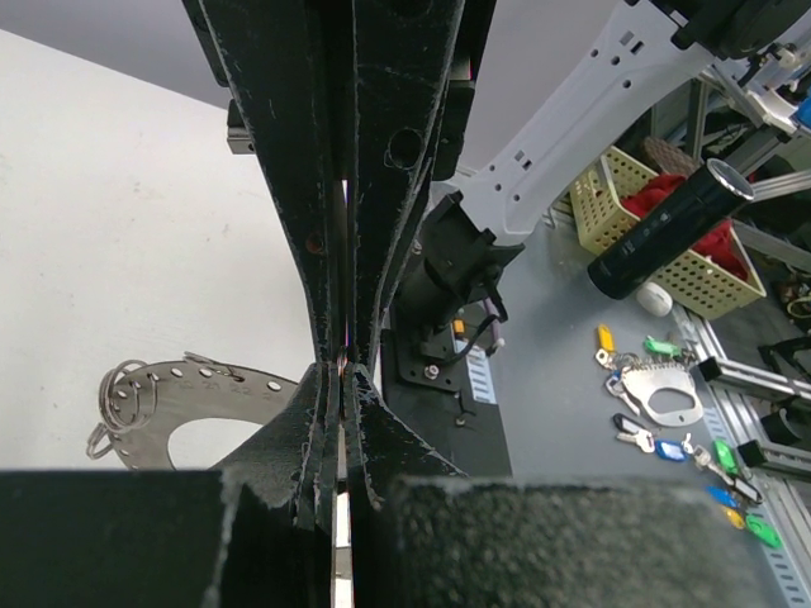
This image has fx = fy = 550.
I'm wondering whether the black cylinder at (715, 190) is less wide than 2.8 cm. True or false? Answer: False.
For this image, determine the depth of the yellow basket at (701, 285). Answer: 82.4 cm.
How much distance separates the camera from the black cylinder at (715, 190)? Answer: 64.9 cm.
